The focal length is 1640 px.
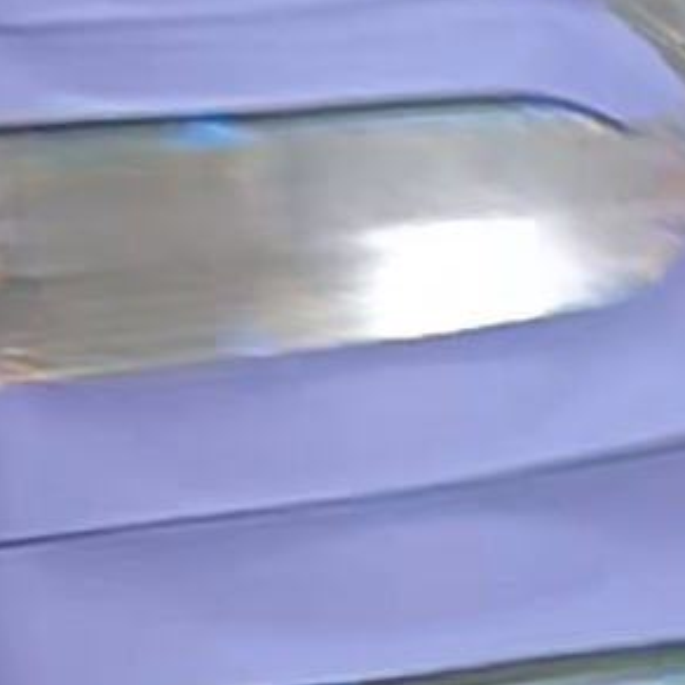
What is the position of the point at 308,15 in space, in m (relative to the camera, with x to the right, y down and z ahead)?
(-0.022, -0.215, 1.078)

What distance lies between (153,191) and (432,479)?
248mm

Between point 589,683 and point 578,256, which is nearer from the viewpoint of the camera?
point 589,683

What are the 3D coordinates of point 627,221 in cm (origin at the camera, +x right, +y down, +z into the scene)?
(16.5, -7.0, 94.3)

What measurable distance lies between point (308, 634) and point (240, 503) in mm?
75

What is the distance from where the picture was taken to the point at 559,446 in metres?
0.820

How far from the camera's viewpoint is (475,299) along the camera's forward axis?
35.04 inches

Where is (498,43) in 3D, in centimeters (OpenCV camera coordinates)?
(10.0, -19.3, 104.9)

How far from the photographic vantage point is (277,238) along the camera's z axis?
91.7cm

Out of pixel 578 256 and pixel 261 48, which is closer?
pixel 578 256

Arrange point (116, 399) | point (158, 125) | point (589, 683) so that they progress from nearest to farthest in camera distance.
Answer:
point (589, 683)
point (116, 399)
point (158, 125)

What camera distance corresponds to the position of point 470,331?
868 millimetres

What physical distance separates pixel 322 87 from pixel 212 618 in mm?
375

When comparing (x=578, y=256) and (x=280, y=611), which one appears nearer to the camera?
(x=280, y=611)

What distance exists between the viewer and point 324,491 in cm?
80.3

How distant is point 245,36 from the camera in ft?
3.507

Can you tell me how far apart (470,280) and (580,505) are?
0.524 feet

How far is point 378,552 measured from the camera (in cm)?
78.6

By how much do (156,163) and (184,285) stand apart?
8.7cm

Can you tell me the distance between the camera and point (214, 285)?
905mm

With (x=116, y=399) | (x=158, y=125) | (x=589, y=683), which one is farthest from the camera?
(x=158, y=125)

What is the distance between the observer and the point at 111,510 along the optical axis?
2.605 feet

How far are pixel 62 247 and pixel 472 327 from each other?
0.233 m
